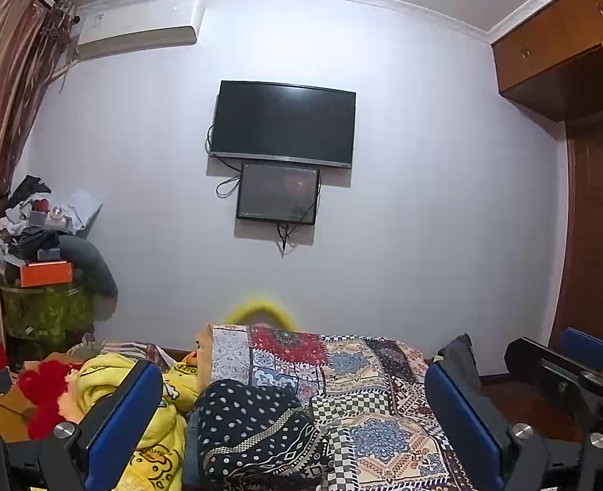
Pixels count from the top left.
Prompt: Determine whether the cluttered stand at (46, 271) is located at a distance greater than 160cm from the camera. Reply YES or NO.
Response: NO

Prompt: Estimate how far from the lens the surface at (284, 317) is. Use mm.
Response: The depth is 1663mm.

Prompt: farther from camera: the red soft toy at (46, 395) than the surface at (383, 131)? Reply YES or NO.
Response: NO

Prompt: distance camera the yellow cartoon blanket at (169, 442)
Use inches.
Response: Depth: 18in.

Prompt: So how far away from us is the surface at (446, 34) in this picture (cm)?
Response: The depth is 165cm.

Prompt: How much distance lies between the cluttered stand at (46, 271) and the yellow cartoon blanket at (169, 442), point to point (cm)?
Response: Best guess: 114cm.

